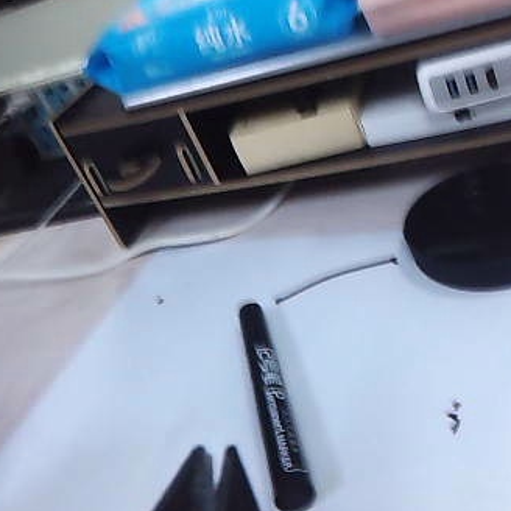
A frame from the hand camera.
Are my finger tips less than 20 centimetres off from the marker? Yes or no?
no
